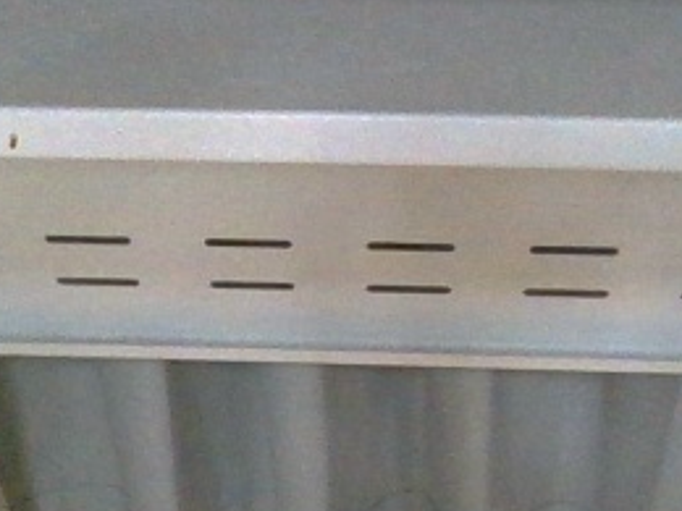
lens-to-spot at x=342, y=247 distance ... 540 mm
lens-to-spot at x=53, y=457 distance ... 768 mm
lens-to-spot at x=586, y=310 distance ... 555 mm
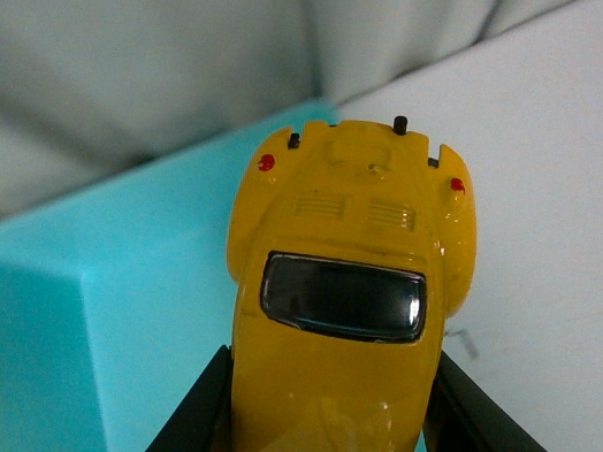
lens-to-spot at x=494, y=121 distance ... 338 mm
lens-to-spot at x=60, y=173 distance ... 280 mm
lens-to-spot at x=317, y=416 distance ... 75 mm
